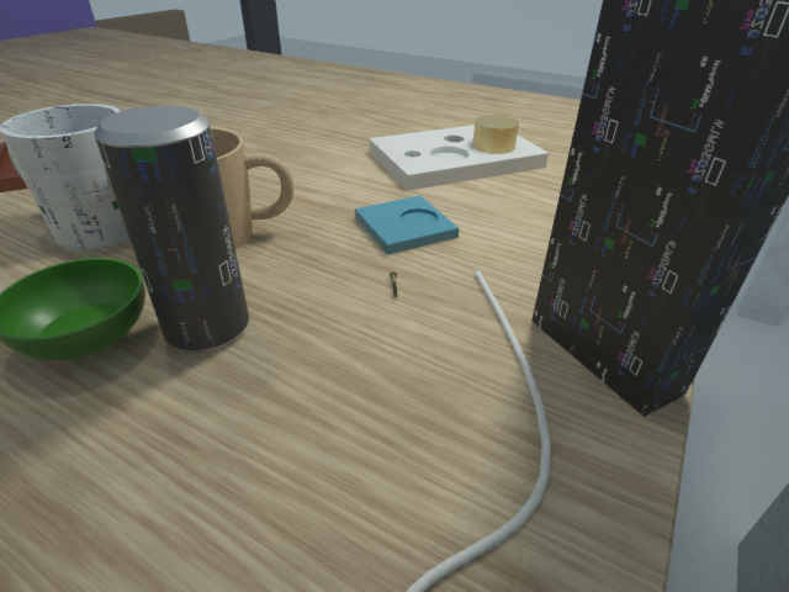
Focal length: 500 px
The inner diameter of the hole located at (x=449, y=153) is 4.2 centimetres.
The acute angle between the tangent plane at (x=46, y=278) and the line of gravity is 6°.
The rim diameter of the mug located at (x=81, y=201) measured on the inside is 7.2 centimetres.
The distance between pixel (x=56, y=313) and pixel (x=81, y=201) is 10.1 centimetres.
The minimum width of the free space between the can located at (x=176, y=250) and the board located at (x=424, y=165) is 22.3 centimetres.
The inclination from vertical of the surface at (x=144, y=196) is 0°.
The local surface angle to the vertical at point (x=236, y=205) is 4°.
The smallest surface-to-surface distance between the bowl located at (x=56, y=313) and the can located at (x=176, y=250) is 0.6 centimetres.
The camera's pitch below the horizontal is 37°.
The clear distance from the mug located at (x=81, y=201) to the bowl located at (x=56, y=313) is 7.4 centimetres.
